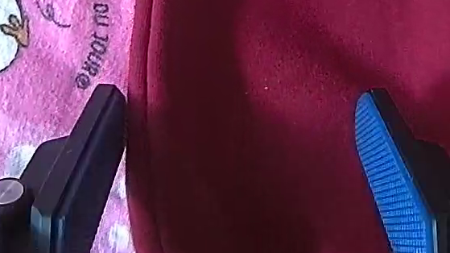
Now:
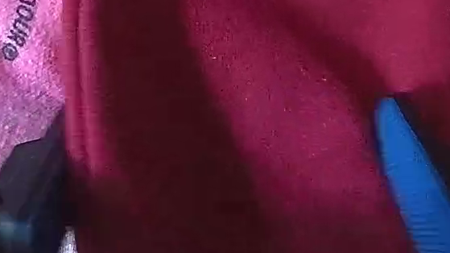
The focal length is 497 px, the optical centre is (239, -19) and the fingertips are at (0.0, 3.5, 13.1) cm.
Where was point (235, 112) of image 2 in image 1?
[284, 136]
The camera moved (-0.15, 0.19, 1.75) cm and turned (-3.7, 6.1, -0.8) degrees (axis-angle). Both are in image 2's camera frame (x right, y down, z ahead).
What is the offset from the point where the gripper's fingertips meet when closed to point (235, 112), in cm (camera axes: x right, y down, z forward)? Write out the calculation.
Match in image 1: (284, 136)
Lens distortion: too large to triangulate
Depth ≈ 11.9 cm
Right of the camera = (x - centre x) · depth / focal length = (235 - 239) · 11.9 / 497 = -0.1 cm
Down from the camera = (y - centre y) · depth / focal length = (112 - (-19)) · 11.9 / 497 = 3.1 cm
From the fingertips = (right, down, depth) - fingertips = (-0.1, 3.1, 11.9) - (0.0, 3.5, 13.1) = (-0.1, -0.4, -1.2) cm
Would closing now pinch that exact spot? yes
